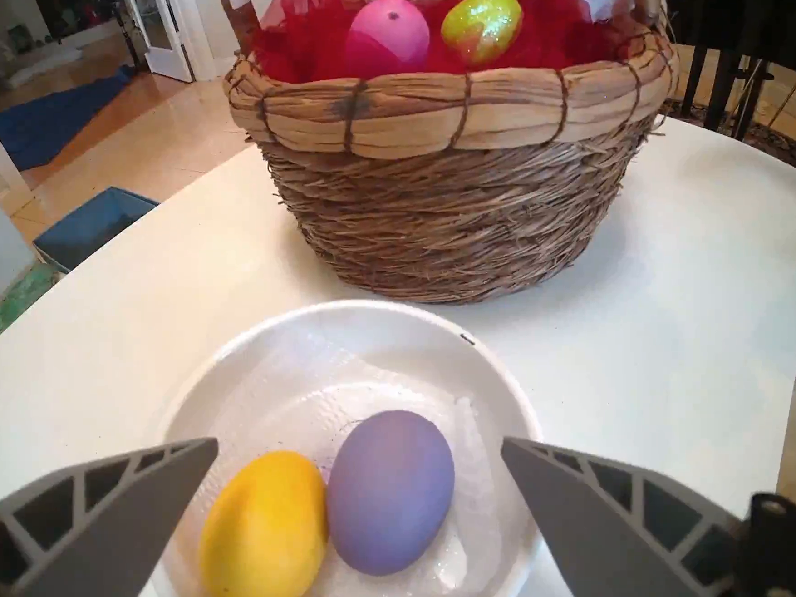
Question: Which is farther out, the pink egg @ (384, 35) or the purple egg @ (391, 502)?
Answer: the pink egg

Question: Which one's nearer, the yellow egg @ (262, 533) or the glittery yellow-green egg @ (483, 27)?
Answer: The yellow egg is nearer.

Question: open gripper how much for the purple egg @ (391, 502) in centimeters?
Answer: That'd be about 3.9cm.

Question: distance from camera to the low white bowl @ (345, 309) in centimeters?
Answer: Roughly 18.7cm from the viewpoint.

